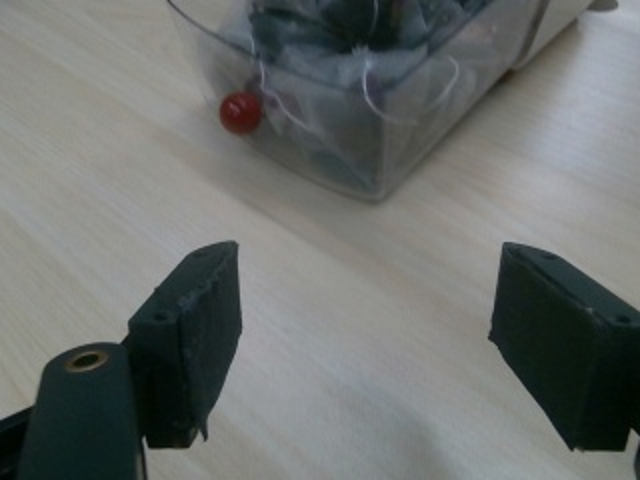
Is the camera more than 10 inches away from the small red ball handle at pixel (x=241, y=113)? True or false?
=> false
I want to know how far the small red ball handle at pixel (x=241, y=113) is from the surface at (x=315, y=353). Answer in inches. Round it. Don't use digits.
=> four inches
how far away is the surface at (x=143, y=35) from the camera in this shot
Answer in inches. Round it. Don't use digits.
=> eleven inches
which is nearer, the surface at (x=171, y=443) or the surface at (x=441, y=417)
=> the surface at (x=171, y=443)
